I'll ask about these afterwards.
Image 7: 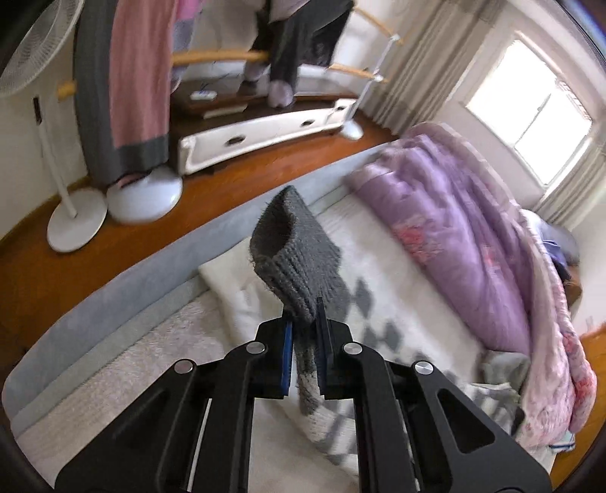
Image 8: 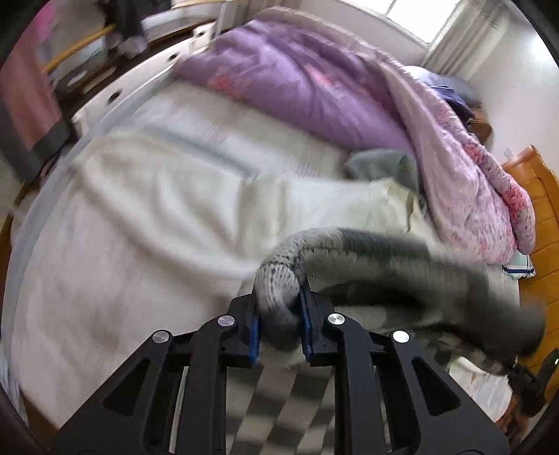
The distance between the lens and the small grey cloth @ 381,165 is 46 centimeters.
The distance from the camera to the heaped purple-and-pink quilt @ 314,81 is 49 centimeters.
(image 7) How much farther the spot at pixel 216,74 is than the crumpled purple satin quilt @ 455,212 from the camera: 42 centimeters.
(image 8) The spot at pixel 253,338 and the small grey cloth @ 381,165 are 51 centimeters apart.
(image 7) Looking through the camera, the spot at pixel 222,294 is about 27 centimeters away.
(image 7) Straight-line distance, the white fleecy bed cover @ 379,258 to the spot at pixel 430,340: 20 centimeters.
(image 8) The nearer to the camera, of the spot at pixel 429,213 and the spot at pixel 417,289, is the spot at pixel 417,289.
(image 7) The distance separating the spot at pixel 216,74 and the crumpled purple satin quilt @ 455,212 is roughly 124 centimeters.
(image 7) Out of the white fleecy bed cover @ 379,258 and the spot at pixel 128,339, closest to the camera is the spot at pixel 128,339.
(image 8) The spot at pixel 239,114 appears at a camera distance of 45 centimeters.
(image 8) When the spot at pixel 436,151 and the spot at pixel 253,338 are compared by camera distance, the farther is the spot at pixel 436,151.
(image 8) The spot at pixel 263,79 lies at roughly 44 centimeters from the camera.
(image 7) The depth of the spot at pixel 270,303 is 29 centimeters.
